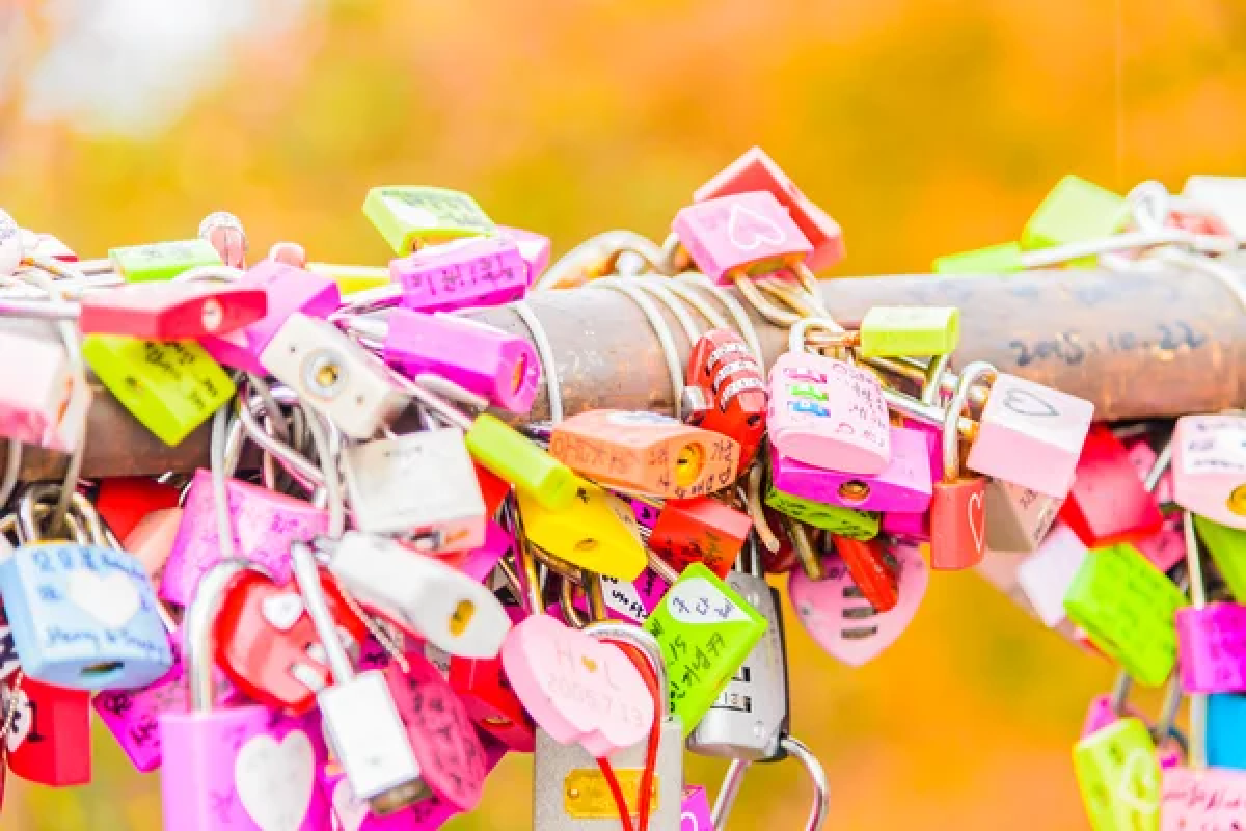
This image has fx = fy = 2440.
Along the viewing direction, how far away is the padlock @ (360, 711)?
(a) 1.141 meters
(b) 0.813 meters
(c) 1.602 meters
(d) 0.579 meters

d

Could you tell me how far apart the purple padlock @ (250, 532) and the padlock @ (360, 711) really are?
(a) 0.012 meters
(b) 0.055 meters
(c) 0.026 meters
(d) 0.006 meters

b

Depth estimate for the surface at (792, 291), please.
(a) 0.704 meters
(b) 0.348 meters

a

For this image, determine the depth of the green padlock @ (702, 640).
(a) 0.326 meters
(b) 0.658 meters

b

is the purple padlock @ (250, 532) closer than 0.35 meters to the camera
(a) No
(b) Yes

a

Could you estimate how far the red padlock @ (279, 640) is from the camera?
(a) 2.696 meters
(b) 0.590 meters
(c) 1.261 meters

b

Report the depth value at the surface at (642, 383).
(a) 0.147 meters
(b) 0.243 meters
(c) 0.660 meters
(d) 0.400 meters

c

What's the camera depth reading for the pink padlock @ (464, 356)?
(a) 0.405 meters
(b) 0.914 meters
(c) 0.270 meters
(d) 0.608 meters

d

